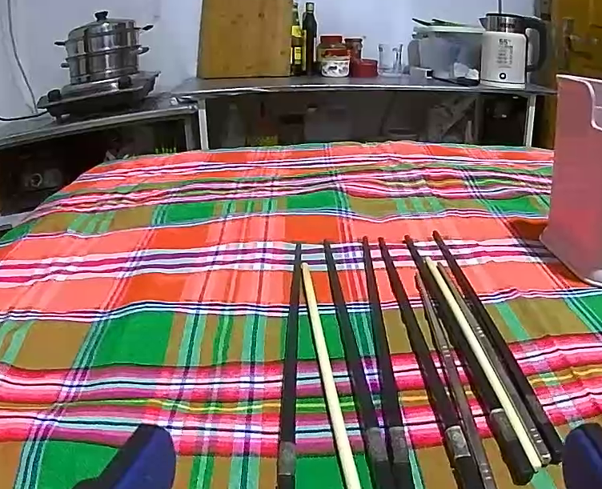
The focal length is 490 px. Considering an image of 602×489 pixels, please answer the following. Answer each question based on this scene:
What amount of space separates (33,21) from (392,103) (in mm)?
1377

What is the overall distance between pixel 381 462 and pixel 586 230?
0.762 ft

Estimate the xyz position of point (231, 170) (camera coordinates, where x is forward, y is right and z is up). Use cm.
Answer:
(60.9, -8.7, 9.3)

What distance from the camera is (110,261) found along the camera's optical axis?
362mm

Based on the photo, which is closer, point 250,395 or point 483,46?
point 250,395

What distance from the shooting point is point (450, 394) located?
0.713 feet

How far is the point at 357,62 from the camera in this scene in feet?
5.302

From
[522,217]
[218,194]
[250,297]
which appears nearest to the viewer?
[250,297]

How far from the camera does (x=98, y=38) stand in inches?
50.98

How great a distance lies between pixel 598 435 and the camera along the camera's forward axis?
0.281ft

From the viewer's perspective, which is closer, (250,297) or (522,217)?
(250,297)

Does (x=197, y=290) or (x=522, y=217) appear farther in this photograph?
(x=522, y=217)

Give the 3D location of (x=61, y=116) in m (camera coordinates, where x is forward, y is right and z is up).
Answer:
(1.284, -0.702, 0.379)

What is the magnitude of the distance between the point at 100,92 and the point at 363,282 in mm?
1204

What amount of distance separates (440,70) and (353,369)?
5.138 ft

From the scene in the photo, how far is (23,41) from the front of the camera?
151.1cm

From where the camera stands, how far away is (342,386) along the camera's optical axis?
0.229 meters

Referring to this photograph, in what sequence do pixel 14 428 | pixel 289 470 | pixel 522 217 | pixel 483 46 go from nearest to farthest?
pixel 289 470 → pixel 14 428 → pixel 522 217 → pixel 483 46

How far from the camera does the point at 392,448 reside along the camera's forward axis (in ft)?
0.616

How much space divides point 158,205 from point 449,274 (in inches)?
10.91

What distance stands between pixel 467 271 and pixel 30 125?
56.17 inches

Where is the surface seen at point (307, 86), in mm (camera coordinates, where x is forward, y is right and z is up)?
(1292, 11, 430)

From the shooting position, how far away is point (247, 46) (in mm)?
1600
